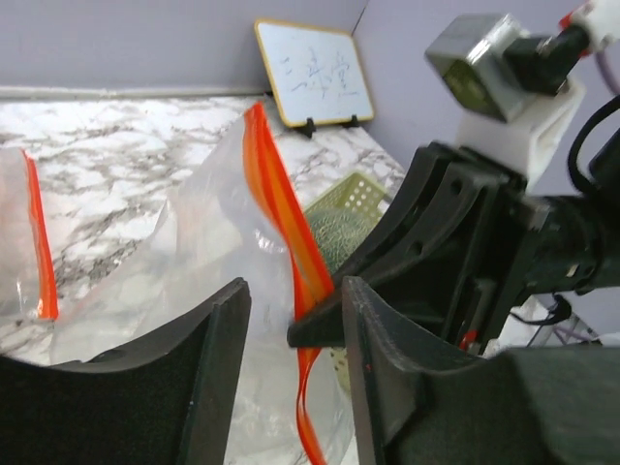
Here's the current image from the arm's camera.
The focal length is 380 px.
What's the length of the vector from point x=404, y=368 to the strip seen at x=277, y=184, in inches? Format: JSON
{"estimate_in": 5}

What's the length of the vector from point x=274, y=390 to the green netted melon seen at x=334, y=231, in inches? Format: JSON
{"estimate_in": 7}

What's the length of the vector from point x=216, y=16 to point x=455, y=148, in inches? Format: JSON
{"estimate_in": 25}

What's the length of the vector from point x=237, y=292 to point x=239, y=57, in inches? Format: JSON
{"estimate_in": 30}

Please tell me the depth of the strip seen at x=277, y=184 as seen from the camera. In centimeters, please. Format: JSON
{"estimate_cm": 18}

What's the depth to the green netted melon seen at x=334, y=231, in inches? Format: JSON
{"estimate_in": 17}

